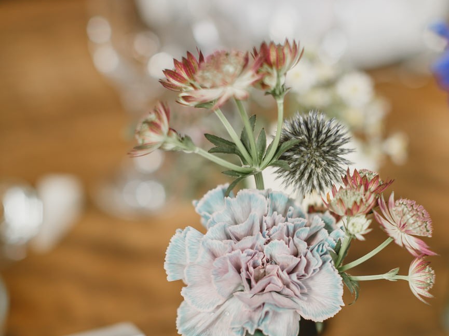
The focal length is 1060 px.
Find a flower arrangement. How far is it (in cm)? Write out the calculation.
Pixel: (271, 225)
Endpoints: (216, 52), (316, 321)
Span in the image = √((316 - 216)² + (321 - 52)²) = 287 px
Physical span ≈ 10.4 cm
Depth = focal length × physical span / span in the image = 1060 × 10.4 / 287 = 38.4 cm
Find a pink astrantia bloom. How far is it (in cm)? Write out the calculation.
Pixel: (212, 78)
Endpoints: (162, 84), (257, 72)
Span in the image = √((257 - 162)² + (84 - 72)²) = 96 px
Physical span ≈ 3.4 cm
Depth = focal length × physical span / span in the image = 1060 × 3.4 / 96 = 37.5 cm
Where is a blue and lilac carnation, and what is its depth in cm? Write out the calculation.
Pixel: (253, 270)
Endpoints: (169, 279), (334, 245)
Span in the image = √((334 - 169)² + (279 - 245)²) = 168 px
Physical span ≈ 6.0 cm
Depth = focal length × physical span / span in the image = 1060 × 6.0 / 168 = 37.9 cm
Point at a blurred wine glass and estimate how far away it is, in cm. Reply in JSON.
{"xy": [138, 44], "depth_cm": 73.6}
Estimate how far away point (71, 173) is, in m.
0.729
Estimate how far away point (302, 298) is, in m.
0.380
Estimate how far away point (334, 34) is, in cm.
71.3
